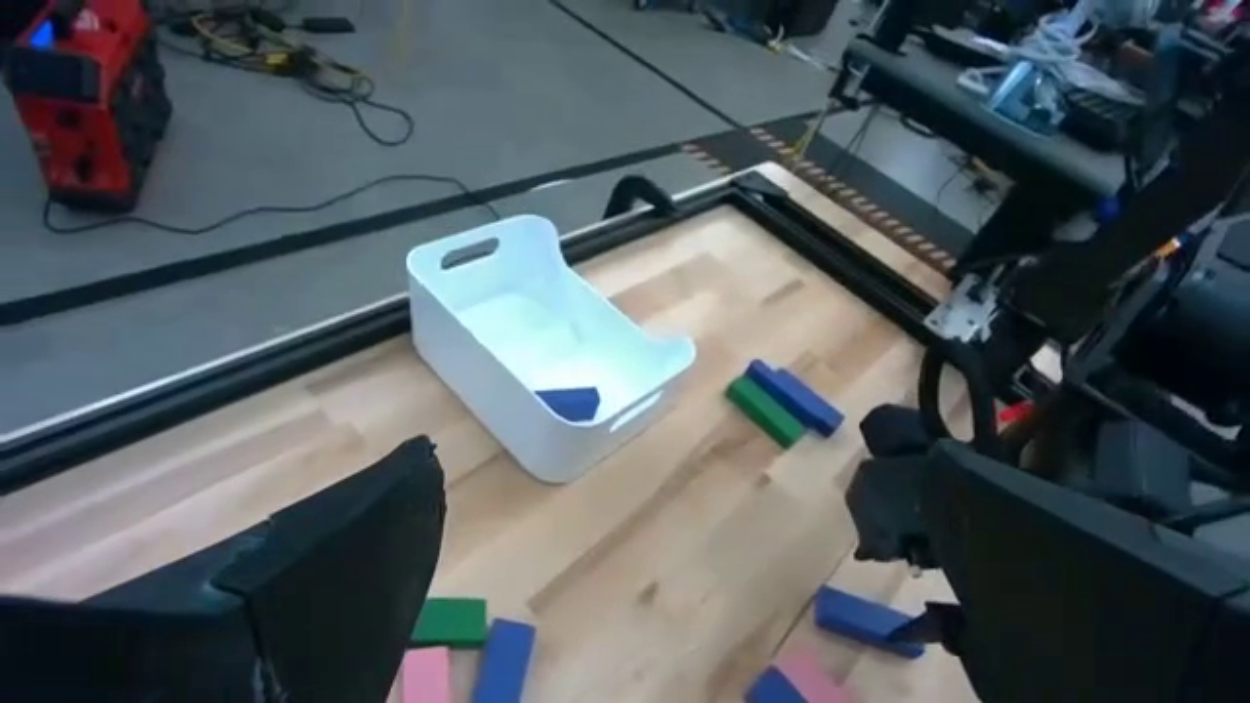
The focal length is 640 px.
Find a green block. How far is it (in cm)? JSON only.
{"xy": [770, 416], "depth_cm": 54.6}
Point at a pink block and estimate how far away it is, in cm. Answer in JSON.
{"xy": [426, 662], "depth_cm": 33.4}
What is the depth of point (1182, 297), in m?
0.261
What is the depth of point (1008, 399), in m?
0.699
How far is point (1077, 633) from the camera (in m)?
0.073
